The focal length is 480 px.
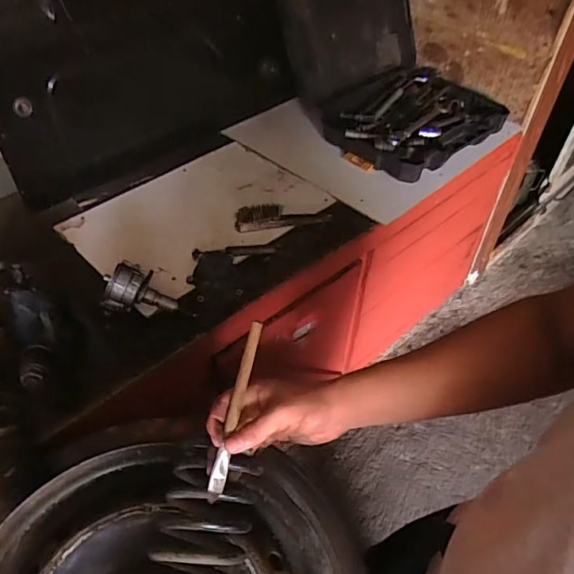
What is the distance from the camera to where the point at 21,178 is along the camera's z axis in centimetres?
103.9

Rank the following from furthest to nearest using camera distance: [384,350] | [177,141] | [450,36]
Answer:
[384,350] → [450,36] → [177,141]

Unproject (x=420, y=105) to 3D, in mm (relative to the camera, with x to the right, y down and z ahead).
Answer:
(361, -487, 1348)

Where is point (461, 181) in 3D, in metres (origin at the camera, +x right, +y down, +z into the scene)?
(0.447, -0.264, 1.258)

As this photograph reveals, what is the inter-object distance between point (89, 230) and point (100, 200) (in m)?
0.11

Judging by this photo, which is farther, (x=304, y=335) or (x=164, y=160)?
(x=164, y=160)

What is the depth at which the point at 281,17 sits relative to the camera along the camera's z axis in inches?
50.19

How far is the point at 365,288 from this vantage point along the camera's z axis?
1.26 m

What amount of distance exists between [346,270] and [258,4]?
0.70m

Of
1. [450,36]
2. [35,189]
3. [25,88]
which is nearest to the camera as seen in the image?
[25,88]

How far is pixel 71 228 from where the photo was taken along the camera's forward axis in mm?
1031

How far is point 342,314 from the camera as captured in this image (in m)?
1.23

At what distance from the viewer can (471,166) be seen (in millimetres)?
1227

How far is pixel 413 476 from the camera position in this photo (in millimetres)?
1335

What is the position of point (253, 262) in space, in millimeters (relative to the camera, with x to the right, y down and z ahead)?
(-69, -45, 966)

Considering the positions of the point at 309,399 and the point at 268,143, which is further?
the point at 268,143

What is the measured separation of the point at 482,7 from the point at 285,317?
3.038ft

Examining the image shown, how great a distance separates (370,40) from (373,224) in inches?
24.98

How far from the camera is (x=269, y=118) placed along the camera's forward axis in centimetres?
134.3

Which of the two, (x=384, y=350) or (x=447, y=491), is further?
(x=384, y=350)

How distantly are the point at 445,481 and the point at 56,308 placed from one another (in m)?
1.12

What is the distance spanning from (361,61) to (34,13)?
0.86 metres

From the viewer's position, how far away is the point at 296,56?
4.404 feet
